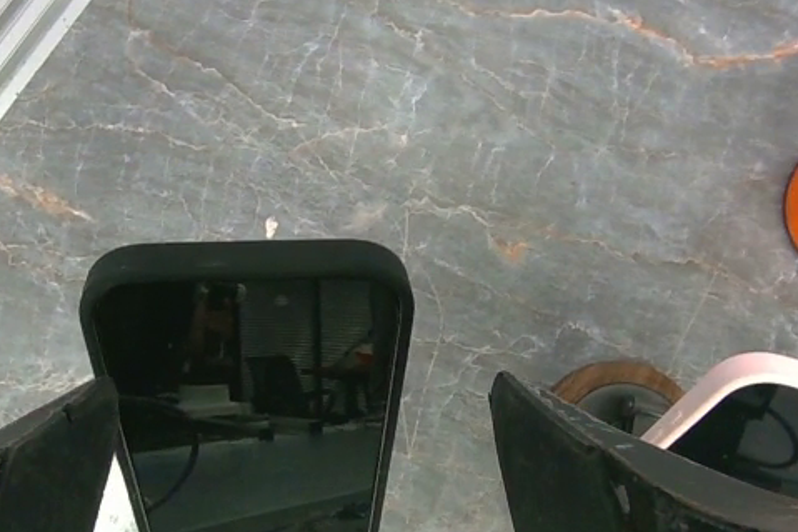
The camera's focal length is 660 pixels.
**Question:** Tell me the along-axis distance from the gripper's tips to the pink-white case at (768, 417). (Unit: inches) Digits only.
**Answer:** 1.1

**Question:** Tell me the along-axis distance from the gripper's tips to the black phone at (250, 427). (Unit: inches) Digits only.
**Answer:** 0.2

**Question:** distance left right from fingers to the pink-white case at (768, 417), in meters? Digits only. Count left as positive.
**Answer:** -0.154

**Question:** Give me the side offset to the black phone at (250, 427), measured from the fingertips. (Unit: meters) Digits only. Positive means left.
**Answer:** +0.014

